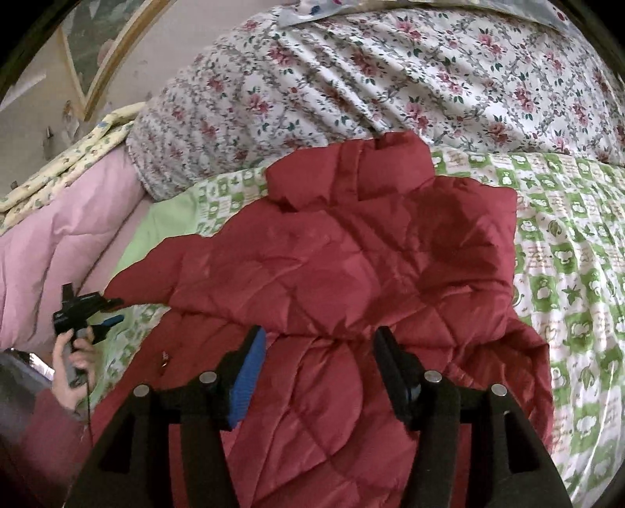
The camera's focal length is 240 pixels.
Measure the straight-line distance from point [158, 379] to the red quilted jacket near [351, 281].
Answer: Approx. 26.5 centimeters.
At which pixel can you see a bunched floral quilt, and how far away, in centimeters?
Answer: [390, 78], 28.0 centimeters
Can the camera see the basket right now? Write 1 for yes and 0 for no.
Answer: 0
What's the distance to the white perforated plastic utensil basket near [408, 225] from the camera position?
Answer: Not in frame.
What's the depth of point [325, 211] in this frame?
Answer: Approx. 29.9 centimeters.
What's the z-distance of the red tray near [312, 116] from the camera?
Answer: Not in frame.
